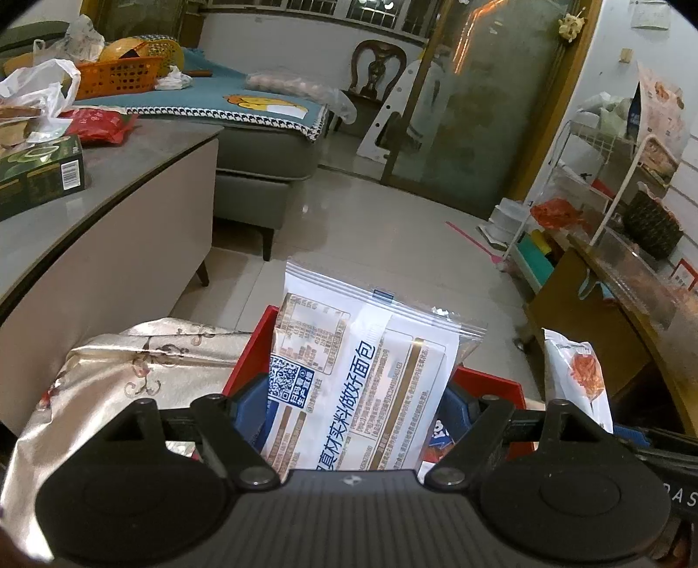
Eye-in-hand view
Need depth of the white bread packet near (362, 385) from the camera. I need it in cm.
That's 13.0 cm.

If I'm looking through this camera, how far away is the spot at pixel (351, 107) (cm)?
Its depth is about 106.5 cm.

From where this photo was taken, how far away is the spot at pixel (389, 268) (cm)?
The depth is 106.7 cm.

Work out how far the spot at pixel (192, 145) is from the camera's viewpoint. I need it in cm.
Somewhere near 42.4 cm.

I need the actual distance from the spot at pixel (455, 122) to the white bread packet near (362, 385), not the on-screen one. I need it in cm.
About 180.9 cm apart.

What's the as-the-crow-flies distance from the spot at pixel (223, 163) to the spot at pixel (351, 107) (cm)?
Close to 64.5 cm.

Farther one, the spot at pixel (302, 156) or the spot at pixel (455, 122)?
The spot at pixel (455, 122) is the farther one.

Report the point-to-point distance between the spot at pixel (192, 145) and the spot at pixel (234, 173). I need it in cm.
Roughly 28.6 cm.

